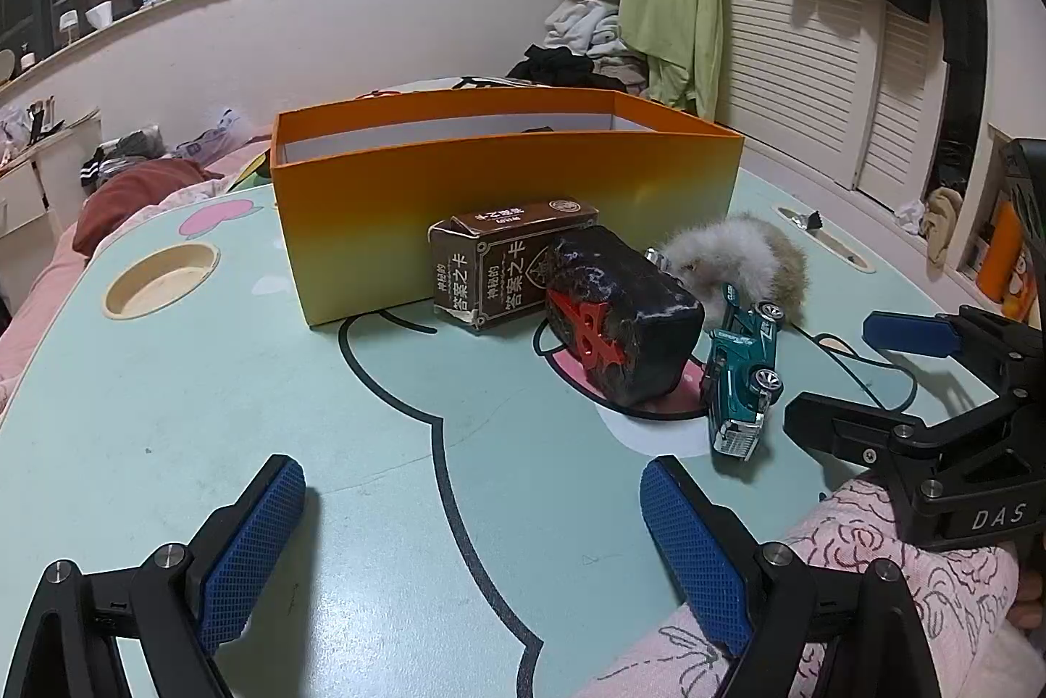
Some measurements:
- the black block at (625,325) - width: 4.1 cm
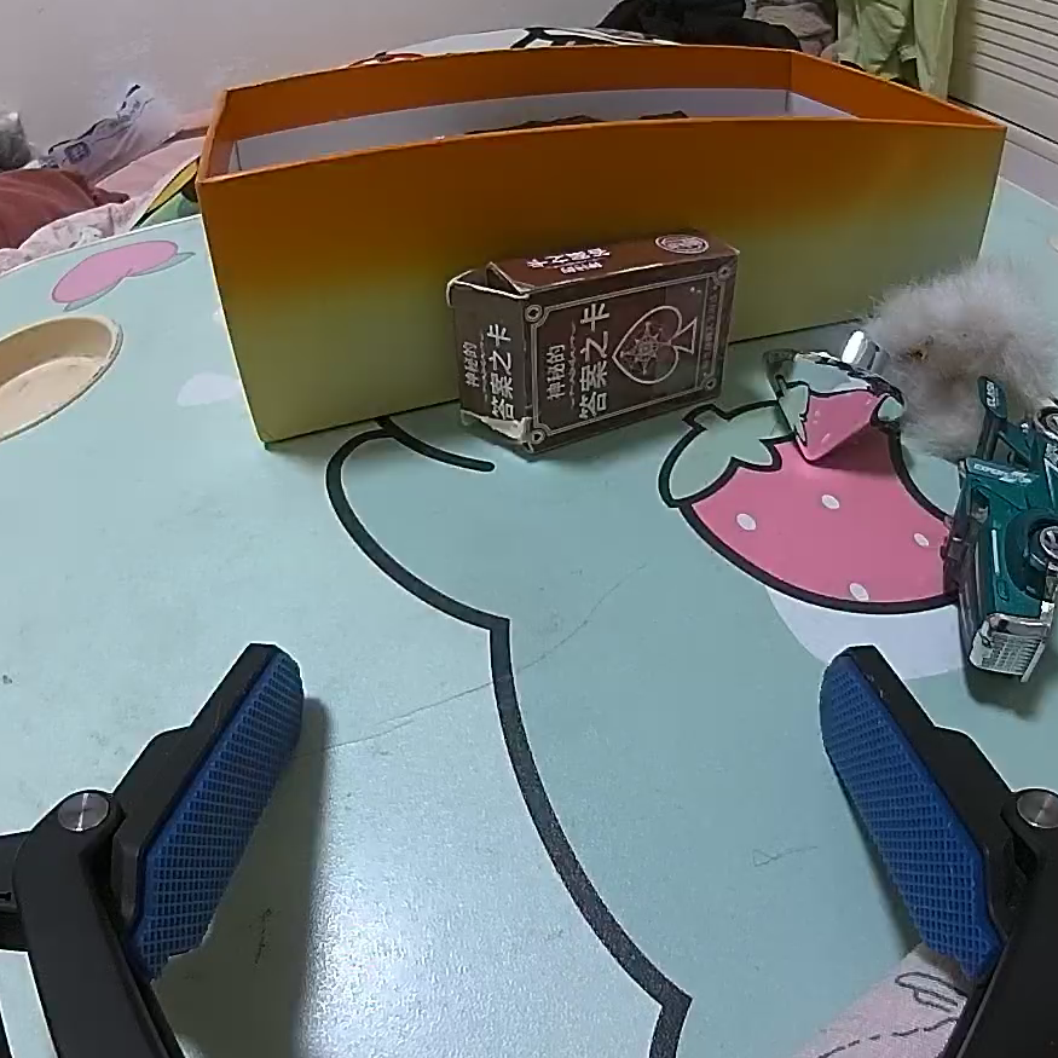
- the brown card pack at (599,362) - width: 4.1 cm
